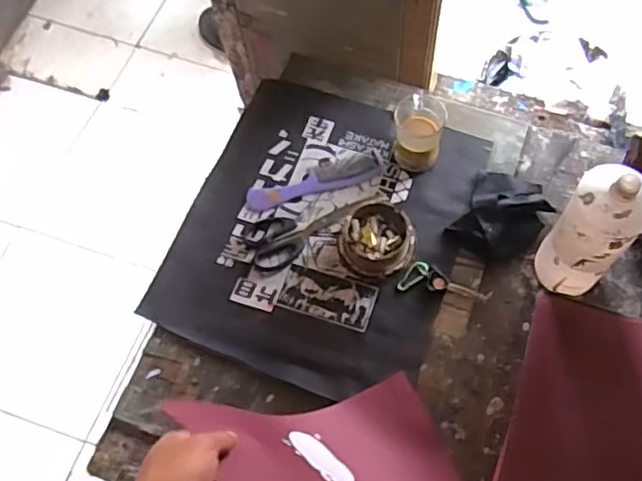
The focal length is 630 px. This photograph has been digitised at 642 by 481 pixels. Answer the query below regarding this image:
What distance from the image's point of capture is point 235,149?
91.9 centimetres

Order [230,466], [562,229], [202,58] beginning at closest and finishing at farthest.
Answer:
[230,466]
[562,229]
[202,58]

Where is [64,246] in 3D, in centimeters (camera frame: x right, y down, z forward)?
(-63.6, 1.5, 163.2)

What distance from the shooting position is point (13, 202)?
165.1 centimetres

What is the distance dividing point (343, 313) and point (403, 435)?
0.169 metres

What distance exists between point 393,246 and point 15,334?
1.133 m

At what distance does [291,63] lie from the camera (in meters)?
0.952

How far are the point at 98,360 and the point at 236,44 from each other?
0.847 m

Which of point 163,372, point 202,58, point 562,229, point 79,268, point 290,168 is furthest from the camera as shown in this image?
point 202,58

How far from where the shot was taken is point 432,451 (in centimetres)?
73.0

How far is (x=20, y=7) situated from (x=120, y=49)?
0.315 m

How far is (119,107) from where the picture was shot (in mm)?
1775

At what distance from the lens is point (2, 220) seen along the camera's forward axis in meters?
1.631

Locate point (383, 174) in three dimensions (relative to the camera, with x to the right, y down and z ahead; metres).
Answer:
(0.089, -0.093, 0.880)

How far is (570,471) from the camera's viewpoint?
0.651 meters

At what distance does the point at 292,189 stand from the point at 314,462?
39.1 cm

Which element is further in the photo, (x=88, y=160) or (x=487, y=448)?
(x=88, y=160)

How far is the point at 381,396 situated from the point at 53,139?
1.325m

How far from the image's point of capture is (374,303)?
0.808 meters

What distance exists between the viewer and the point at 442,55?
5.409 ft

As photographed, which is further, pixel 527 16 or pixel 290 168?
pixel 527 16

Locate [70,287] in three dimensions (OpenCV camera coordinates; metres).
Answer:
(-0.609, 0.114, 1.599)
